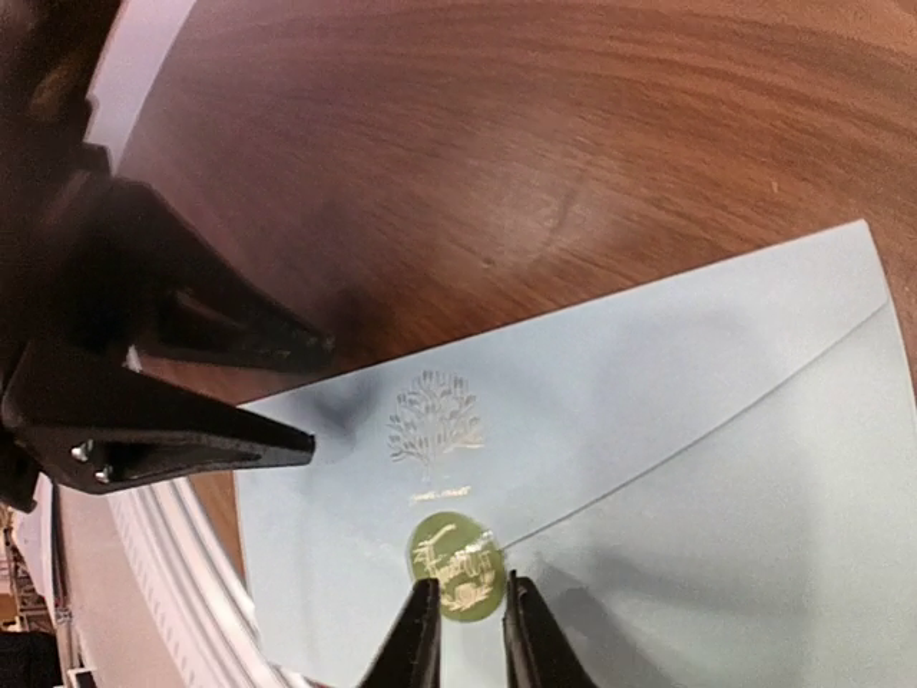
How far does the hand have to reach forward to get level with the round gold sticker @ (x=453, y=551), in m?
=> 0.025 m
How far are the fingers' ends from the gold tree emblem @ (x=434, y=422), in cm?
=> 5.0 cm
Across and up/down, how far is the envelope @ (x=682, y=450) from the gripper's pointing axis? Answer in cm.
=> Right 4.3 cm and up 2.9 cm
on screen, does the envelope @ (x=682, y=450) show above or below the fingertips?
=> Above
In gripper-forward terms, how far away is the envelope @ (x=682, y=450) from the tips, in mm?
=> 13 mm
